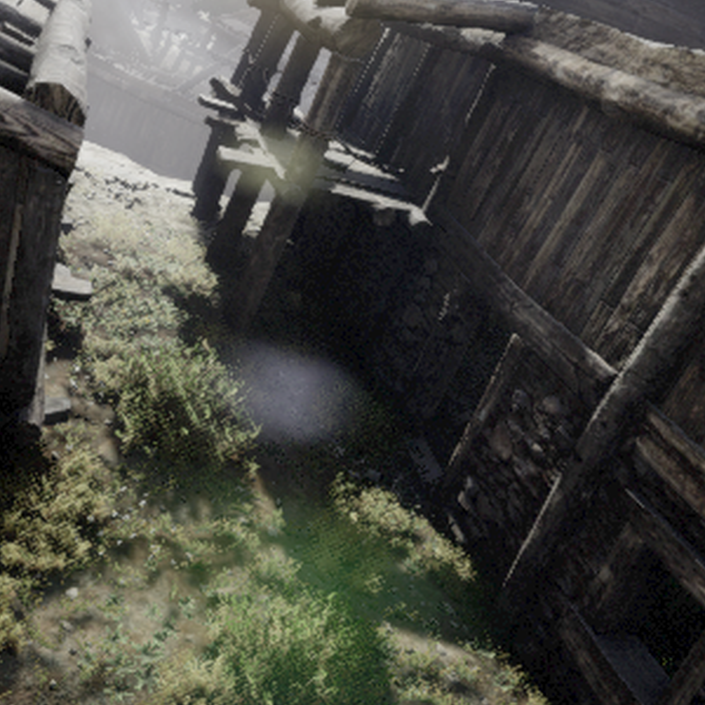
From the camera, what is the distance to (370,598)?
7.42m

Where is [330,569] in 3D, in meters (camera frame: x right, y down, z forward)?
(-0.25, 2.02, 7.45)

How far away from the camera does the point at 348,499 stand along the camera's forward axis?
27.3 ft

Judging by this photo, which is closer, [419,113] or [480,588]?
[480,588]

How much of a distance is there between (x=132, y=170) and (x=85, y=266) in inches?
245

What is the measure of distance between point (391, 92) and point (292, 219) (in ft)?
14.4

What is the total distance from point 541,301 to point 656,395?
194 cm

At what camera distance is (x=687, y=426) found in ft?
21.0

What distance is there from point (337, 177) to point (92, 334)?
13.5 ft

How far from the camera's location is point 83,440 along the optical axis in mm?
7702

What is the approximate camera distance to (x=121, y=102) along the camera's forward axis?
102 feet

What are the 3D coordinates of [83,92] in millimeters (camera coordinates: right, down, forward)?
(-2368, -2282, 6185)

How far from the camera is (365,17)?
30.0ft

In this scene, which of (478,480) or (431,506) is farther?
(431,506)

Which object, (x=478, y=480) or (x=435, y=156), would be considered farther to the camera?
(x=435, y=156)

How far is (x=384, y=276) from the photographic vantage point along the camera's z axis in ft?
39.1

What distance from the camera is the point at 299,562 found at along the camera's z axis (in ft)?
24.4

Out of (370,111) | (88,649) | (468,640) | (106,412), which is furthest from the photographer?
(370,111)

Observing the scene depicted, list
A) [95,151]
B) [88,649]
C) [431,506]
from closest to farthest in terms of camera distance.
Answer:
[88,649]
[431,506]
[95,151]

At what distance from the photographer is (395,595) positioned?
7.60 meters

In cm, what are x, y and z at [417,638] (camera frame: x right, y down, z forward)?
(54, 253, 724)

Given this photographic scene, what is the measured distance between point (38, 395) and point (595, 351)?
533 centimetres

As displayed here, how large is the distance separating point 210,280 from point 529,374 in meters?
5.84
